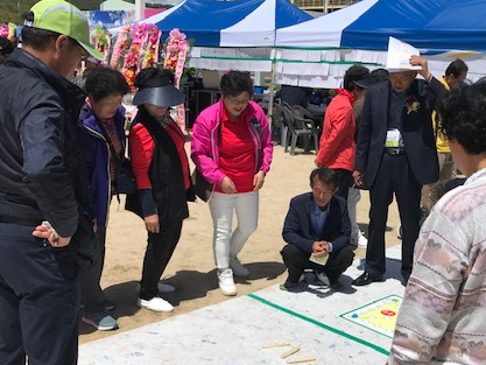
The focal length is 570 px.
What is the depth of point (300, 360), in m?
3.625
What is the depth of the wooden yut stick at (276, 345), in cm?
381.1
